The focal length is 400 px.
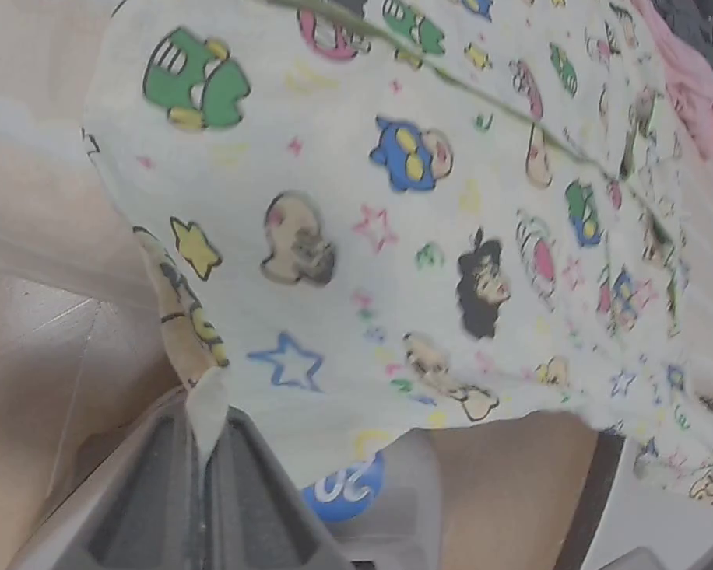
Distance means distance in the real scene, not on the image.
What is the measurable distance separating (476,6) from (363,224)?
0.701ft

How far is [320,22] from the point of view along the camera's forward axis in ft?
0.601

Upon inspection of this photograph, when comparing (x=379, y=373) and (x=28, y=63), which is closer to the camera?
(x=28, y=63)

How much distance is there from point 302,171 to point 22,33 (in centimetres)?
14.0

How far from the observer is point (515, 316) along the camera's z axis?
0.251 metres

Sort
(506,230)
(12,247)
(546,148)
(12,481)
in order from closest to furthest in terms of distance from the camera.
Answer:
(12,247)
(506,230)
(546,148)
(12,481)

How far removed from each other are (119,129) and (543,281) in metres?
0.261

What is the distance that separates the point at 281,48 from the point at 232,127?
55 millimetres

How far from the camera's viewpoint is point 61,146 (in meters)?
0.127

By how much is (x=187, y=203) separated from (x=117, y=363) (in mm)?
487

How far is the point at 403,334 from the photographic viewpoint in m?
0.200

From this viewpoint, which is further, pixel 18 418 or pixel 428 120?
pixel 18 418

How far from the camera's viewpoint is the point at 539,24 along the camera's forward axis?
0.314 metres

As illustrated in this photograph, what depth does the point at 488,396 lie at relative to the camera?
241 millimetres

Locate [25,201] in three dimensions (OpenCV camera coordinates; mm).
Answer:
(-140, -32, 132)

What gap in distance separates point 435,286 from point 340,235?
6.1cm

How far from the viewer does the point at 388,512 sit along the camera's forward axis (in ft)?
1.447

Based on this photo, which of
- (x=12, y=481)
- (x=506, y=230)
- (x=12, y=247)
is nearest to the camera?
(x=12, y=247)

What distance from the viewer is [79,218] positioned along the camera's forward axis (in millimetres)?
146

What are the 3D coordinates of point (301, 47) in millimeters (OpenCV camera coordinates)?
(-20, -114, 176)

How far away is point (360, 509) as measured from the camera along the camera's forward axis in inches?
16.50

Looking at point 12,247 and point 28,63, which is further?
point 12,247

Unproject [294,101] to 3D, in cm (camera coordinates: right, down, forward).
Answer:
(-2.4, -8.2, 16.9)
